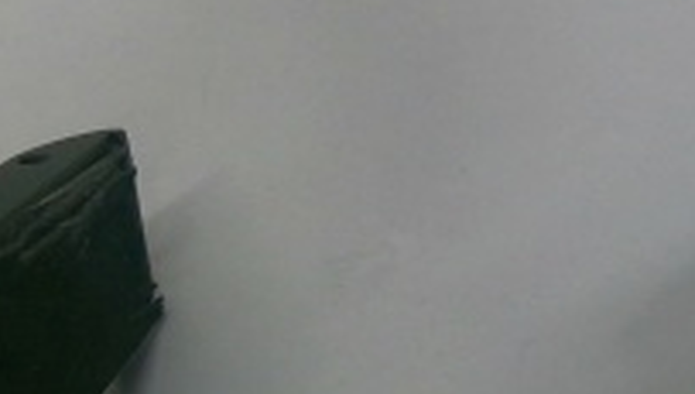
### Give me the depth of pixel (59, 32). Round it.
12 cm

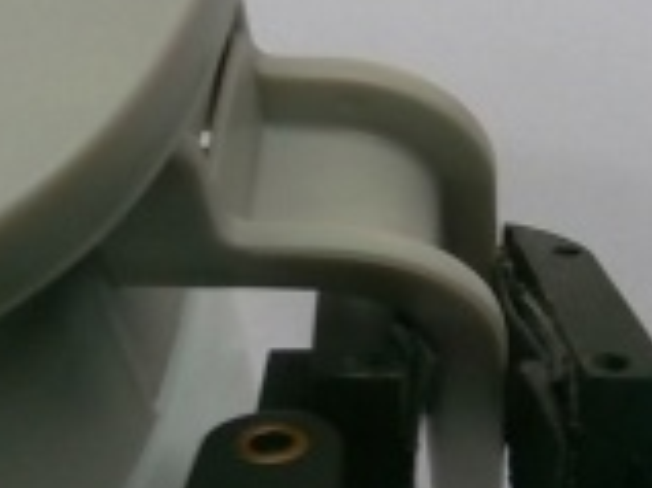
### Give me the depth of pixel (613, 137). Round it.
20 cm

